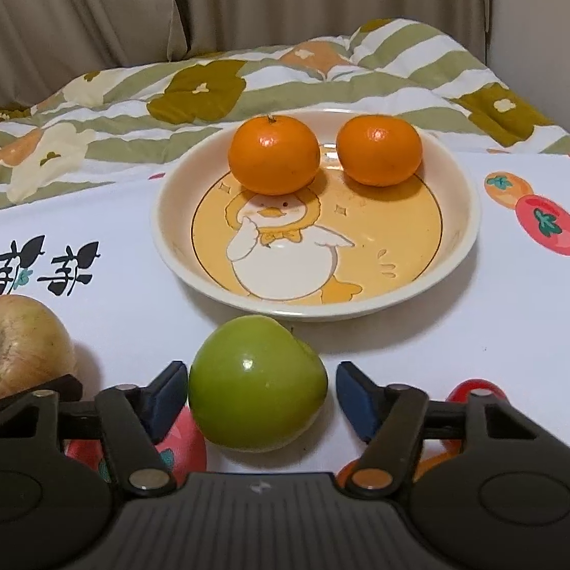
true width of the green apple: 0.044 meters
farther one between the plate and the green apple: the plate
